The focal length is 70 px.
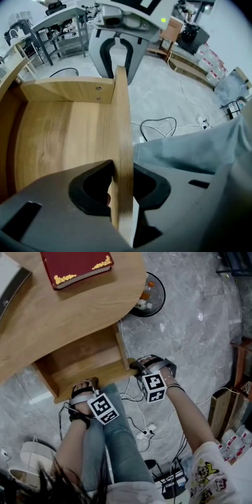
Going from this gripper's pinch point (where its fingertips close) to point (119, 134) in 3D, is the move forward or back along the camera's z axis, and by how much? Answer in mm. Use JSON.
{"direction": "back", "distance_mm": 26}

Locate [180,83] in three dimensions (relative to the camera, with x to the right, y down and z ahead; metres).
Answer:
(0.736, -0.550, 0.795)

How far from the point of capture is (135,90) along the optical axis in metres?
0.614

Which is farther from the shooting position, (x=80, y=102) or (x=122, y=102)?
(x=80, y=102)

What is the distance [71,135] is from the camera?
0.124 metres

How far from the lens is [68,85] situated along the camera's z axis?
10.8 centimetres

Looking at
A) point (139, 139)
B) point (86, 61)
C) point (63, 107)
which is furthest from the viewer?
point (86, 61)

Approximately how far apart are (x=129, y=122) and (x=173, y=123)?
60.0 cm

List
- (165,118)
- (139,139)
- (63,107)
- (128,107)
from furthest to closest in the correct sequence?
(165,118) → (139,139) → (63,107) → (128,107)

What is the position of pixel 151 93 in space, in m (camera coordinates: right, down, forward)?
(0.233, -0.293, 0.629)

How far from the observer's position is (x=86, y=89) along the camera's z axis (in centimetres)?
12.2

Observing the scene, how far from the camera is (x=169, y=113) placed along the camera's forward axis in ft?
1.906

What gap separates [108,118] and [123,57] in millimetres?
1170

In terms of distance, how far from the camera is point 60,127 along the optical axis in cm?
12.1

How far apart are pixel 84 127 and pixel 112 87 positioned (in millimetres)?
95

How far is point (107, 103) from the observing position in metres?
0.151

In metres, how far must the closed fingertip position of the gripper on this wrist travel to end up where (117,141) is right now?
0.039

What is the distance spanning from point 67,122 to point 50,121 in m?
0.047

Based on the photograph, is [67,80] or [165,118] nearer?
[67,80]

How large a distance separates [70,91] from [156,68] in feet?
3.743

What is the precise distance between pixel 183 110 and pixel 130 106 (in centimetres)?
52.9

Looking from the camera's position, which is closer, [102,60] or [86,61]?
[102,60]

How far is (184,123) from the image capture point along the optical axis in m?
0.574

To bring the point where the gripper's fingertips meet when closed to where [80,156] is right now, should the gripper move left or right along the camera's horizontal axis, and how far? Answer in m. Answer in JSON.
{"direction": "left", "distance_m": 0.081}

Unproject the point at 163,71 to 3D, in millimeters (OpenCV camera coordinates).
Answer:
(518, -709, 818)

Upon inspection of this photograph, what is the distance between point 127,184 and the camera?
0.223ft

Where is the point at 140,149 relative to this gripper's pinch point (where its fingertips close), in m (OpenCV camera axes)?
(0.075, 0.055, 0.221)
